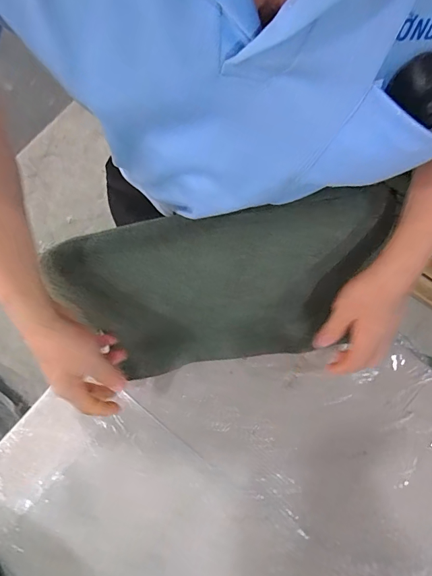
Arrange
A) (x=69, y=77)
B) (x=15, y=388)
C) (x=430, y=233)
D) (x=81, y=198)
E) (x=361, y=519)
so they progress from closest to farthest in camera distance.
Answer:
1. (x=69, y=77)
2. (x=430, y=233)
3. (x=361, y=519)
4. (x=15, y=388)
5. (x=81, y=198)

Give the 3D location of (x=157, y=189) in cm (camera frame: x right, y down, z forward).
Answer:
(-6.6, -11.1, 42.9)

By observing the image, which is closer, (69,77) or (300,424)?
(69,77)

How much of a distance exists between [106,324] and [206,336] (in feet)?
0.45

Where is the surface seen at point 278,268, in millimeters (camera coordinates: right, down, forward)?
(76, -24, 461)

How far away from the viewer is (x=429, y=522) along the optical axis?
51.0 cm

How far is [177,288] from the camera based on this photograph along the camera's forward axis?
0.47 meters

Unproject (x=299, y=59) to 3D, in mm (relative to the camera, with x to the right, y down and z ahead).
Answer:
(45, -124, 205)

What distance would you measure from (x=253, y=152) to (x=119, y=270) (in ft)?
0.74

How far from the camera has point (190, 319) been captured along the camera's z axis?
0.52 meters

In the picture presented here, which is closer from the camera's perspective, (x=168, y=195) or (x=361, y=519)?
(x=168, y=195)

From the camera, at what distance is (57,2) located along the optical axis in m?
0.20

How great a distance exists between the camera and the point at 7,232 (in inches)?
14.46

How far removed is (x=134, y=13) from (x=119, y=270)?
278mm

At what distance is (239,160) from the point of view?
0.942 feet

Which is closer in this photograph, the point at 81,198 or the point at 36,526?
the point at 36,526

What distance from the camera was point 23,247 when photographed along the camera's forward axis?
15.03 inches

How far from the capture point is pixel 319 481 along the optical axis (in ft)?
1.73

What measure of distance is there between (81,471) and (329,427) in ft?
1.18

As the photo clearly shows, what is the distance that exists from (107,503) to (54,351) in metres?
0.28

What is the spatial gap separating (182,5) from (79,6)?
0.05 meters

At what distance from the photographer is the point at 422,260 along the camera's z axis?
0.42 metres

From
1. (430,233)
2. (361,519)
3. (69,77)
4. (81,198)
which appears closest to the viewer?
(69,77)
